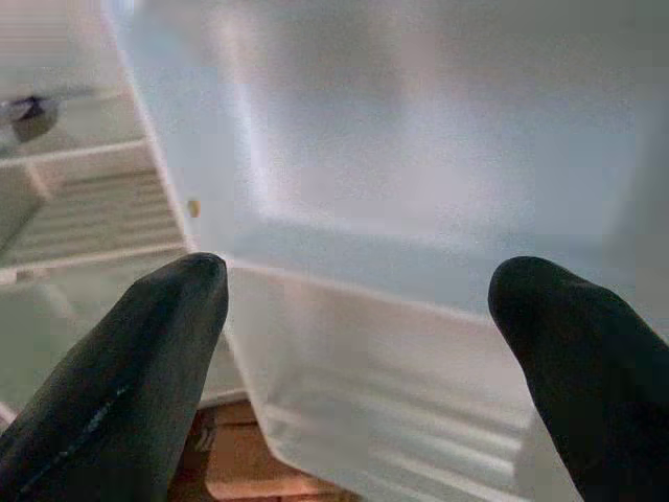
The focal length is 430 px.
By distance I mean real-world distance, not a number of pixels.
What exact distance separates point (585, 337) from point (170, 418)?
70 mm

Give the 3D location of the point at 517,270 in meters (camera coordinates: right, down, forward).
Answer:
(0.040, 0.004, 0.094)

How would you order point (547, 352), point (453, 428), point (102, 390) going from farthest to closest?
point (453, 428) > point (547, 352) > point (102, 390)

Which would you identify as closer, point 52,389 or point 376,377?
point 52,389

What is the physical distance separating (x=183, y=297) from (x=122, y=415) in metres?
0.021

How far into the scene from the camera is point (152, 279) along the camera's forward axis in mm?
79

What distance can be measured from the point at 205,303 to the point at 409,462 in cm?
50.1

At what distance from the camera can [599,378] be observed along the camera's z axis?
0.217 feet

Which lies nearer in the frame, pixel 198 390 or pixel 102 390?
pixel 102 390

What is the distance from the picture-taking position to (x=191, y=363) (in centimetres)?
8.1

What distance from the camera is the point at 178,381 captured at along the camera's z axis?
2.93 inches

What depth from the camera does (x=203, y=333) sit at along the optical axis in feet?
0.281

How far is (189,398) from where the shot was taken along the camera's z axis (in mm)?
80

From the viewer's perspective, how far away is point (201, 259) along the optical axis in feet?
0.307

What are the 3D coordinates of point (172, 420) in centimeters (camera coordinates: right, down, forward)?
(-2.8, 2.9, 7.3)

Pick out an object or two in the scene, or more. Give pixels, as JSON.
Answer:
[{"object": "dark bowl", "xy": [29, 114]}]

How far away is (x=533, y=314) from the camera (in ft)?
0.282

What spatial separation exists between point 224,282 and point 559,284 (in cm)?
7.2
